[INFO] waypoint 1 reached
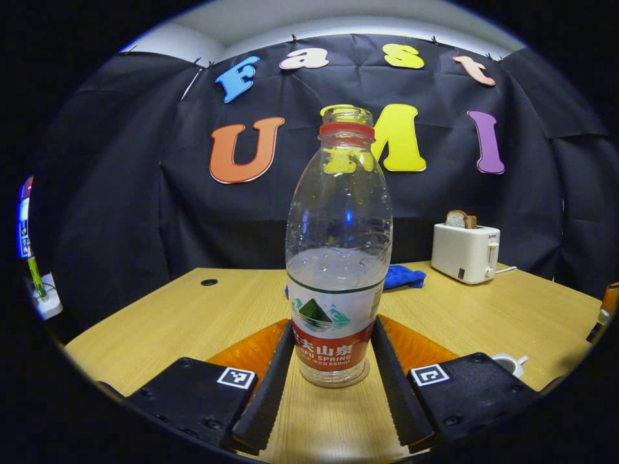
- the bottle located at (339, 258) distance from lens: 8.7 centimeters
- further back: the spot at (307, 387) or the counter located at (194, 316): the counter located at (194, 316)
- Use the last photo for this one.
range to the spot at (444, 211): 56.3 centimeters
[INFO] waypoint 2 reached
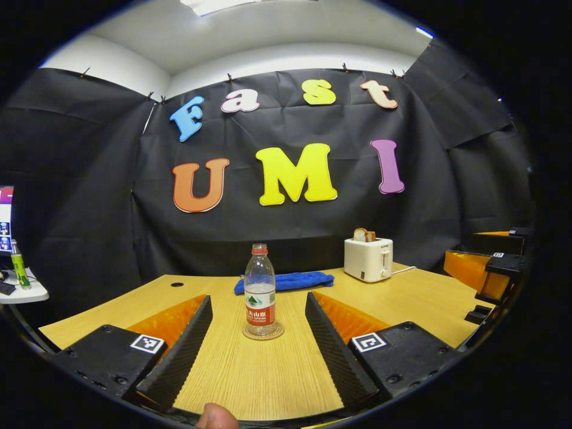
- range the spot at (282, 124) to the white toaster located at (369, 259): 76.6 centimeters
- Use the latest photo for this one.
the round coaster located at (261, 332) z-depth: 29.7 centimeters
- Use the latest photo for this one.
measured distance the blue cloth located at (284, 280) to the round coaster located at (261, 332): 31.7 centimeters
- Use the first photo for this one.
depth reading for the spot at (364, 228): 8.5 centimeters
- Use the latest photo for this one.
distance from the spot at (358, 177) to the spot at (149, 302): 96.5 centimeters
